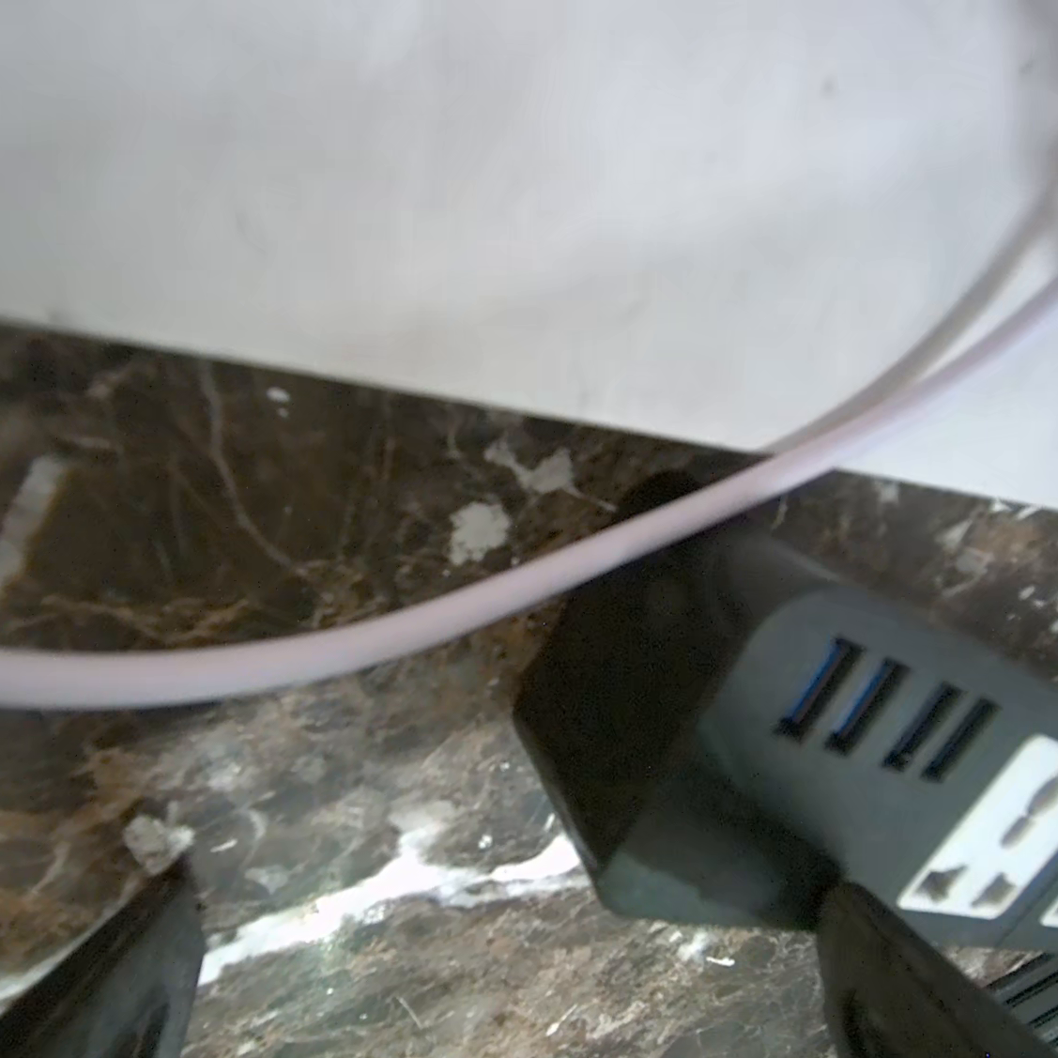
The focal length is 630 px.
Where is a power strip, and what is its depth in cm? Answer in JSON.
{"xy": [773, 737], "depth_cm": 7.4}
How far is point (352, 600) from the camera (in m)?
0.085
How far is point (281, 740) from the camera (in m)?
0.091
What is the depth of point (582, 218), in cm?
6.1
